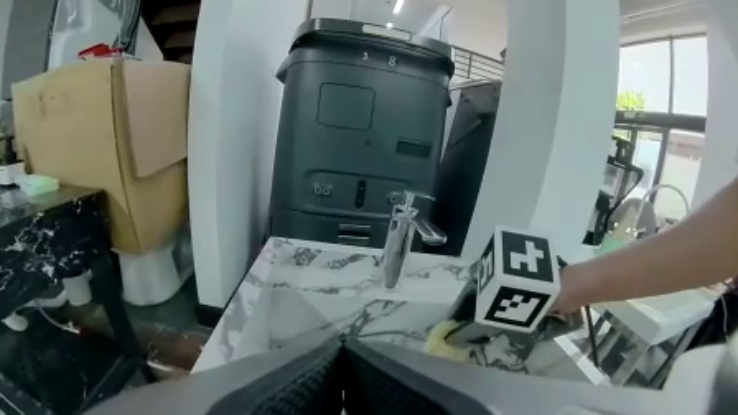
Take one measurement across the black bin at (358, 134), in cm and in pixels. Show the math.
Real size ≈ 52.2 cm
Opposite edges: (279, 123), (443, 143)
Size in pixels = sqrt((443 - 279)^2 + (143 - 123)^2) = 165 px
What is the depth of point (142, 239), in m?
0.538
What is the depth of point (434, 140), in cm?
74.3
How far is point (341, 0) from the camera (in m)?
1.388
